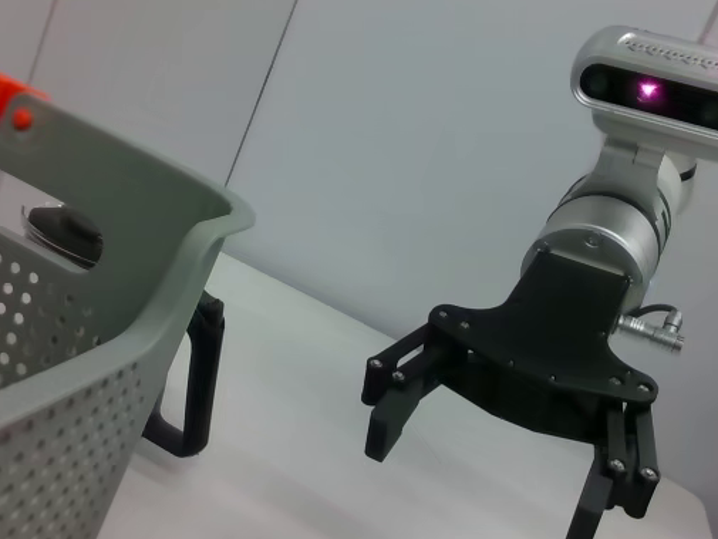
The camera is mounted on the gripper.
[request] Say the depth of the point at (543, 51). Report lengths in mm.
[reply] That's 855 mm.
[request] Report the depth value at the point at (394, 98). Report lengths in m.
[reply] The camera is 0.905 m from the point at (394, 98).
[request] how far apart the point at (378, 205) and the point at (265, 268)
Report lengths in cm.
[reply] Looks like 15.2 cm.
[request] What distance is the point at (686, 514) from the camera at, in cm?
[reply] Somewhere near 79.2 cm.
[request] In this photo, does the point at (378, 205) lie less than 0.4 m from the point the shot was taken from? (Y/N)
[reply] N
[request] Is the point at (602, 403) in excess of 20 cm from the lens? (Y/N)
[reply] Y
